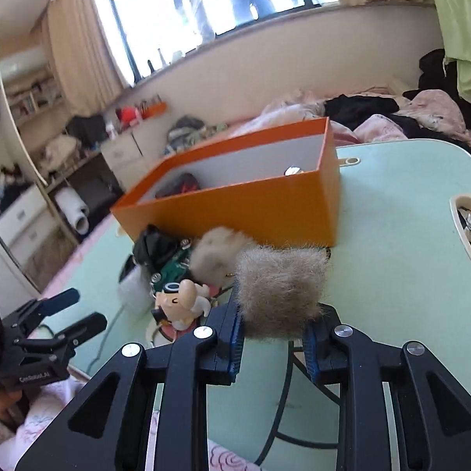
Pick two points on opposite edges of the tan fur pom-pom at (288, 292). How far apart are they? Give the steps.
Actual span ≈ 3.2 cm
Edges: (239, 292), (322, 292)
Apparent span = 322 − 239 = 83 px
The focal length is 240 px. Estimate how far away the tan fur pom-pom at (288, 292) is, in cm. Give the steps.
Distance from the camera = focal length × actual span ÷ apparent span = 240 × 3.2 ÷ 83 = 9.3 cm
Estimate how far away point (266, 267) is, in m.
0.09
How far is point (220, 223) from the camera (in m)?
0.22
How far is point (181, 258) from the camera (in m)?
0.22
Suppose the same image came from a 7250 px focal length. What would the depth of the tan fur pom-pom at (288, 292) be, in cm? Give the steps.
Distance from the camera = focal length × actual span ÷ apparent span = 7250 × 3.2 ÷ 83 = 279.5 cm
